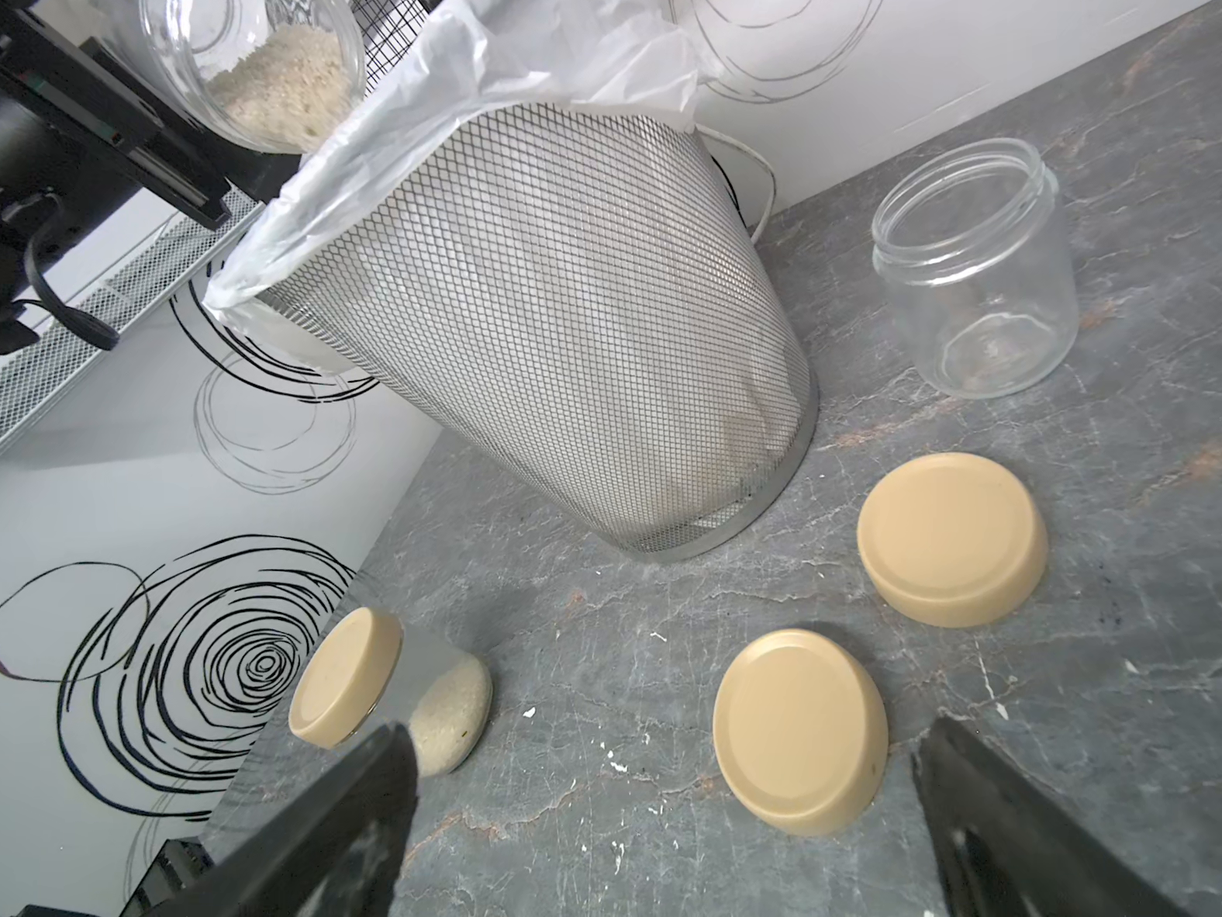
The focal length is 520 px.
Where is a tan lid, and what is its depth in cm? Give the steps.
Pixel: (801, 714)
Endpoints: (736, 796), (863, 670)
Span in pixels = sqrt((863 - 736)^2 + (796 - 670)^2) = 179 px
Actual span ≈ 8.0 cm
Distance = focal length * actual span / span in pixels = 520 * 8.0 / 179 = 23.2 cm
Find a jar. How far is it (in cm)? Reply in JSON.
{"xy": [971, 255], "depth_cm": 23.8}
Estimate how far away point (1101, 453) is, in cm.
25.0
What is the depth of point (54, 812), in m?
0.544
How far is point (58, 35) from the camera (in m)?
0.205
